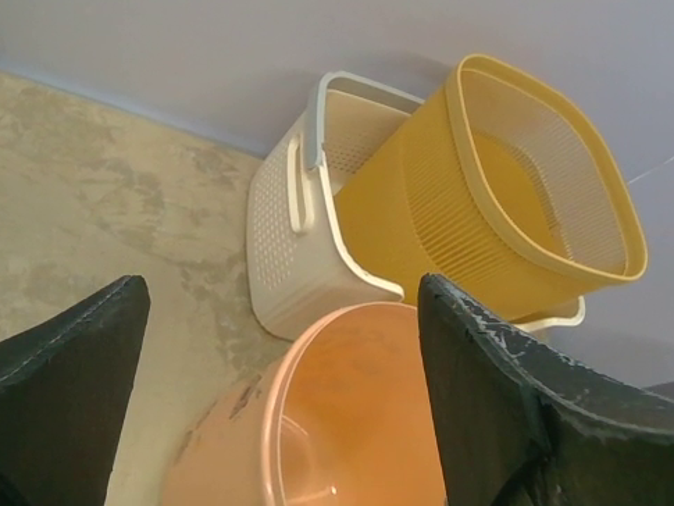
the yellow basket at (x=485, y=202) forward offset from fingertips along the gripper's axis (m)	0.260
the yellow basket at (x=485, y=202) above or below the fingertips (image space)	above
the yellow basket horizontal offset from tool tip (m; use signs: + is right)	0.157
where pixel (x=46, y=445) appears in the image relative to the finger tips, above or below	below
